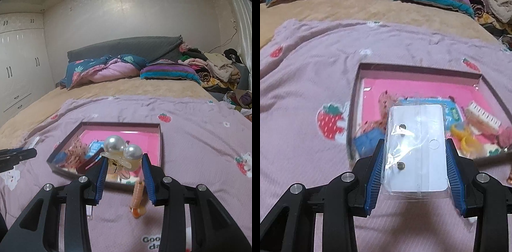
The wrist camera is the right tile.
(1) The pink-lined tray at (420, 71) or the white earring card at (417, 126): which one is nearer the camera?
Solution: The white earring card is nearer.
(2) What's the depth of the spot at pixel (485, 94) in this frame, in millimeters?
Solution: 371 mm, roughly.
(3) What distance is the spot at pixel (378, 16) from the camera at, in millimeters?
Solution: The spot at pixel (378, 16) sits about 666 mm away.
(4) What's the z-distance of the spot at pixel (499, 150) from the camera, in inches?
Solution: The camera is 10.9 in from the spot at pixel (499, 150).
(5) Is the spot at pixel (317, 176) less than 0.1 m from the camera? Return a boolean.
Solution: False
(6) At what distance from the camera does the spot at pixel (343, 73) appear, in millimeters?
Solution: Estimated at 366 mm.
